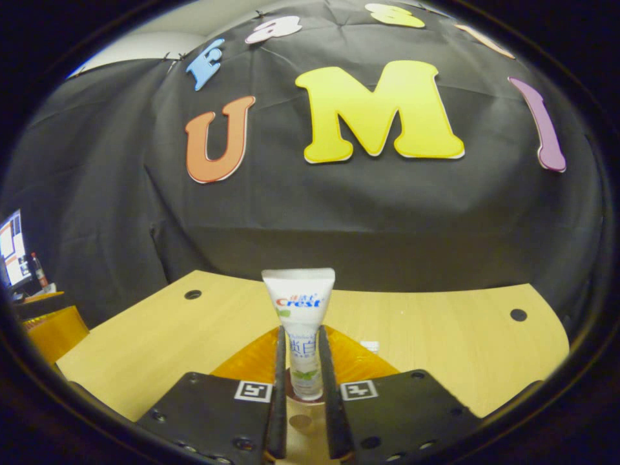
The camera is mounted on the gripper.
**The wooden bench at (457,348) is how far from the camera?
a: 23 cm b: 46 cm c: 94 cm d: 189 cm**
a

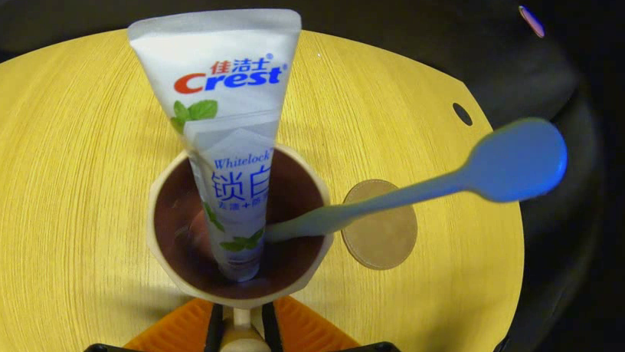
**The coaster at (382,239) is how far from the camera?
a: 11 cm b: 23 cm c: 50 cm**
b

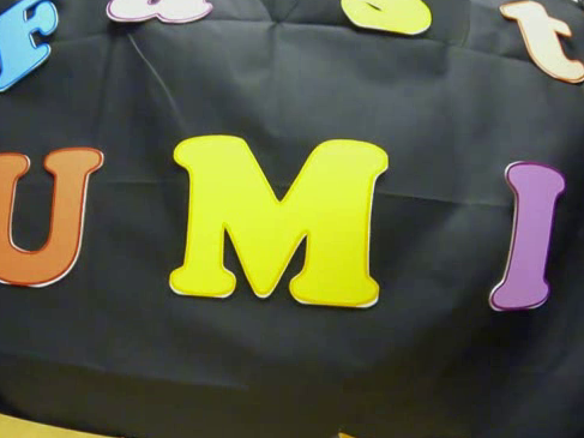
**The spot at pixel (314,55) is how far from the camera?
a: 25 cm b: 109 cm c: 41 cm d: 67 cm**
d

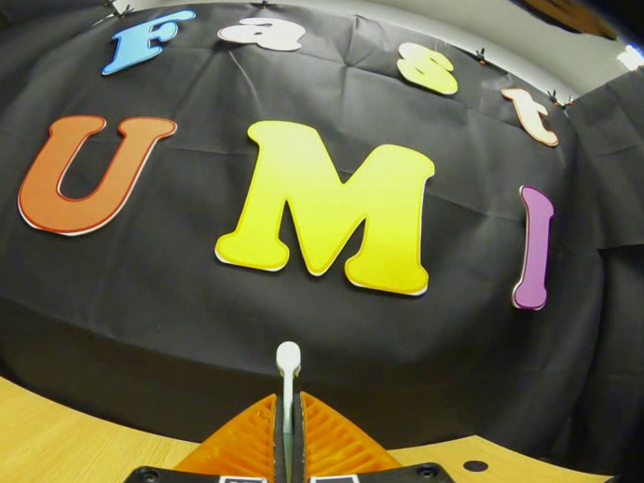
**The toothbrush at (288,368) is how far from the camera?
a: 15 cm b: 8 cm**
a

